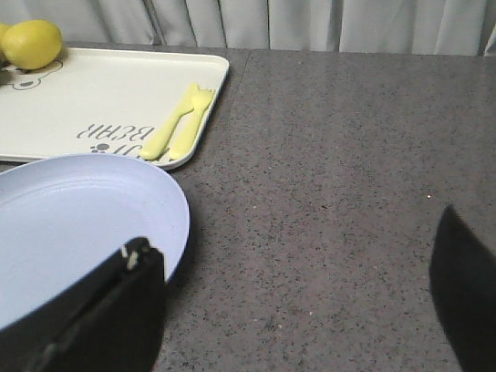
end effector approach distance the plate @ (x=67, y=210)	27.7 cm
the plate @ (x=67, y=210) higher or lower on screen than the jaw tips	higher
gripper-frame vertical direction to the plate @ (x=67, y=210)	down
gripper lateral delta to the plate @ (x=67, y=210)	left: 21.0 cm
